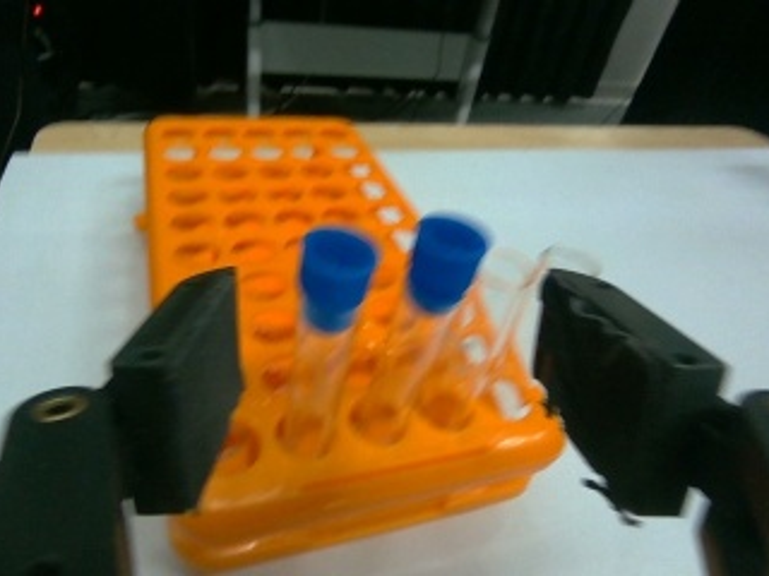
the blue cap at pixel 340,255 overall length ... 0.022 metres
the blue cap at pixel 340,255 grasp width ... 0.014 metres
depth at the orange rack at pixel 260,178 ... 0.264 metres
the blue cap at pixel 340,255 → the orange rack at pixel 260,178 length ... 0.168 metres
